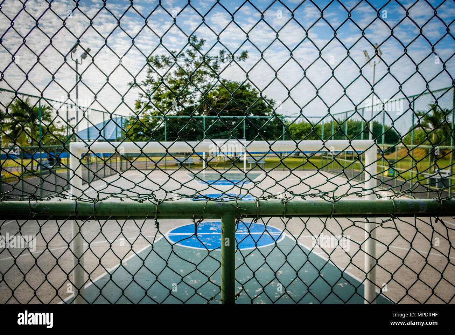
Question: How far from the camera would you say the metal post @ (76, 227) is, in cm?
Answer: Maybe 402.2 cm.

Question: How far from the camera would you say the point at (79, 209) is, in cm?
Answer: Maybe 280.0 cm.

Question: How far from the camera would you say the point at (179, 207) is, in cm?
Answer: Maybe 276.8 cm.

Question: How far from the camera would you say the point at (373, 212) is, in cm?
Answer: Maybe 284.1 cm.

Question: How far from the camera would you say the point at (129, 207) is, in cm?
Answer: Maybe 277.1 cm.

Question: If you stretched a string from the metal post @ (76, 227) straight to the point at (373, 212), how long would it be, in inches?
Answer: 126.7 in

